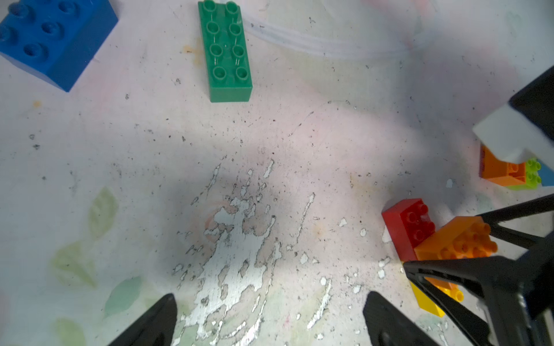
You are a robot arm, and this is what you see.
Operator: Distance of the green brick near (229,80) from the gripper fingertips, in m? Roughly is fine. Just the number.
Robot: 0.13
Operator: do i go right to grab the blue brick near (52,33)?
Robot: No.
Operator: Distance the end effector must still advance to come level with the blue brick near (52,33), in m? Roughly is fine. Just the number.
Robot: 0.08
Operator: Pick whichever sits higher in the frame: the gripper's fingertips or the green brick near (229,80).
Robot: The green brick near (229,80).
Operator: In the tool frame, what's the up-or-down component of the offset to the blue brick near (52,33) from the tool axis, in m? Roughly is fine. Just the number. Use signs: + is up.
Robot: +0.11
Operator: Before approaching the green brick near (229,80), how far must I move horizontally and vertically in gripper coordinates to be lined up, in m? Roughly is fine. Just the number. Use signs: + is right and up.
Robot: [-0.03, +0.09]
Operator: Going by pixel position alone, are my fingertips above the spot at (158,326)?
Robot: Yes.
